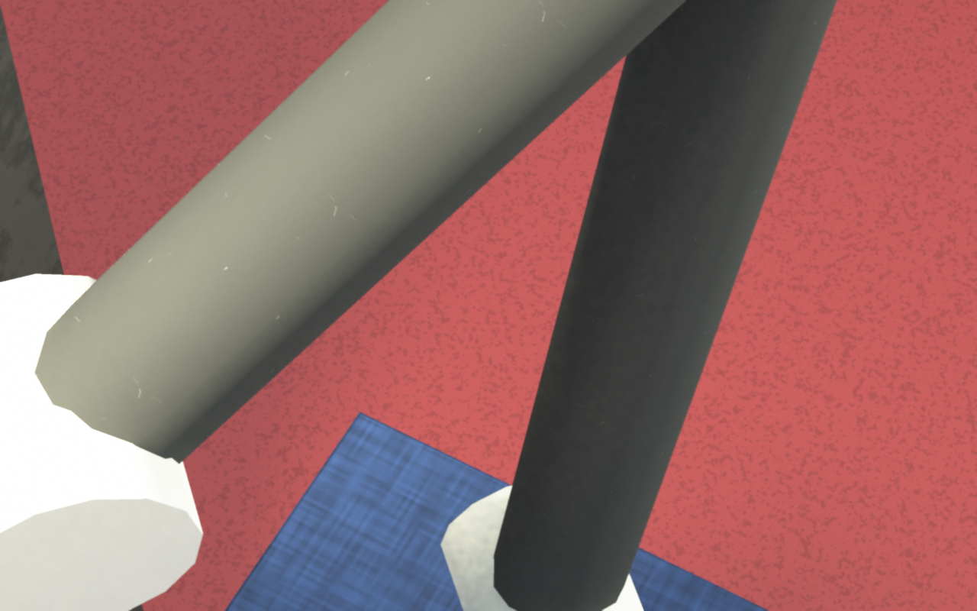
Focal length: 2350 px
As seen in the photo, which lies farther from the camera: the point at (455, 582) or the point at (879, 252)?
The farther one is the point at (879, 252).
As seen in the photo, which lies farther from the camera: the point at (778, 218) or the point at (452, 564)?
The farther one is the point at (778, 218).
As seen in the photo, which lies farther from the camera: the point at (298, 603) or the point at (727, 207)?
The farther one is the point at (298, 603).
